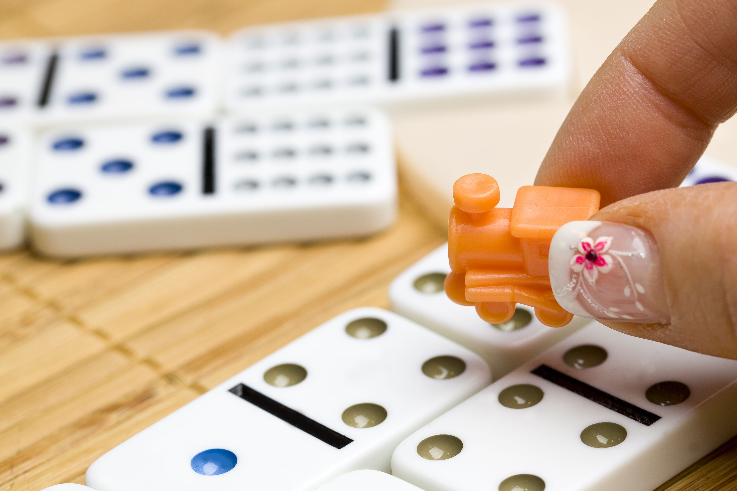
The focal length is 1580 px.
Query: How much is the distance from the point at column 714, row 439 to the orange toy train near column 509, row 246, in centimetres?
Result: 3.9 centimeters.
Query: From where this photo was taken, how far away is the orange toy train near column 509, row 246, in centimetres?
Result: 21.2 centimeters.
Query: Of the two, the point at column 98, row 288 and the point at column 714, row 439, which is closest to the camera?
Result: The point at column 714, row 439.
Query: Depth-wise, the point at column 112, row 480 or the point at column 147, row 287: which comes first?
Result: The point at column 112, row 480.
Query: The point at column 147, row 287 and the point at column 98, row 288: distance, in centimetres?
Result: 0.8 centimeters.
